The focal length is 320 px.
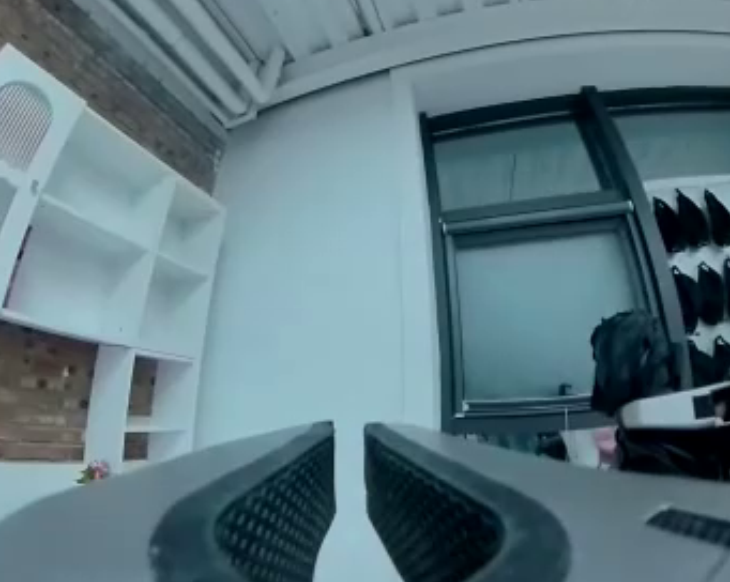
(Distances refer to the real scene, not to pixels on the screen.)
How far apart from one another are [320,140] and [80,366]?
148.7cm

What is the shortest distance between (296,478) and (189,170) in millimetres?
1864

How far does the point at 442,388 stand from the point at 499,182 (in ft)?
3.615

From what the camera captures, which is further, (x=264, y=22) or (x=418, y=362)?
(x=264, y=22)

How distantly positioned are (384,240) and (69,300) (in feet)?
3.884

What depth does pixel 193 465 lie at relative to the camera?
0.075 meters

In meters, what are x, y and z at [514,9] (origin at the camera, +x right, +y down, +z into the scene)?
(0.812, -1.441, 1.243)

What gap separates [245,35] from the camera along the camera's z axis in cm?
144.2

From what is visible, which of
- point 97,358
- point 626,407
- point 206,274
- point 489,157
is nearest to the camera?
point 626,407

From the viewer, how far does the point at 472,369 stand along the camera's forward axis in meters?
1.336

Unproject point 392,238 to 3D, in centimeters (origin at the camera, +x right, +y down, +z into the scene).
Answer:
(10.9, -20.3, 123.8)

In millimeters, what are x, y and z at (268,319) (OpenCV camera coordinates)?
(-400, 125, 1312)

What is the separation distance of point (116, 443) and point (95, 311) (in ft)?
1.592

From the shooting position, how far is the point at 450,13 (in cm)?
134.2

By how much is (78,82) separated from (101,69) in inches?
6.14

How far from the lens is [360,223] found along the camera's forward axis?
1.304 m

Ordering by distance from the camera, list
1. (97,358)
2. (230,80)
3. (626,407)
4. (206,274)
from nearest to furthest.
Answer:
1. (626,407)
2. (97,358)
3. (206,274)
4. (230,80)

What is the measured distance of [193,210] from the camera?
4.251ft

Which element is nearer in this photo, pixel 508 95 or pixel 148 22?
pixel 148 22

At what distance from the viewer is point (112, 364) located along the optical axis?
0.903 m

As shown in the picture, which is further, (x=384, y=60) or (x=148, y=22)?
(x=384, y=60)

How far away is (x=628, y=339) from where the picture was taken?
0.267m

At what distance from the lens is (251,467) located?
0.077 m
